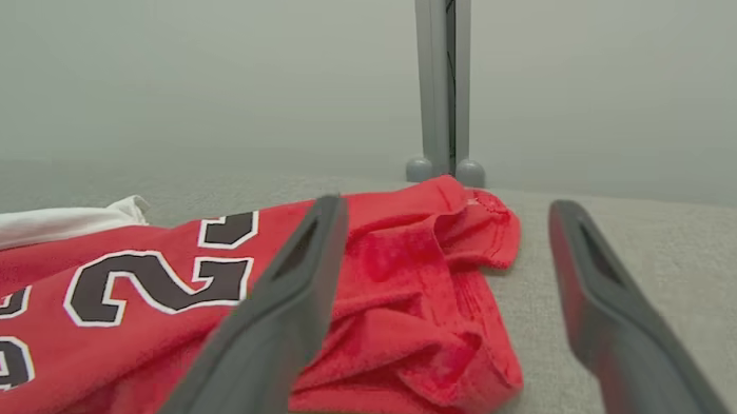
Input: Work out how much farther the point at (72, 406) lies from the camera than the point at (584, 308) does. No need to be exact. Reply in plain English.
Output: By about 14 centimeters.
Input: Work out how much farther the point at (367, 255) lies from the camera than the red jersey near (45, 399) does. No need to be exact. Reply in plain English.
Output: By about 7 centimeters.
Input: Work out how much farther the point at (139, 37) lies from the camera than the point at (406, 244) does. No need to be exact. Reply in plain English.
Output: By about 47 centimeters.
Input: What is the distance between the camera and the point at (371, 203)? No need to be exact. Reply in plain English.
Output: I'd estimate 32 centimeters.
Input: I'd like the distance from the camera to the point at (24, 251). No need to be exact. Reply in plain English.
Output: Close to 32 centimeters.
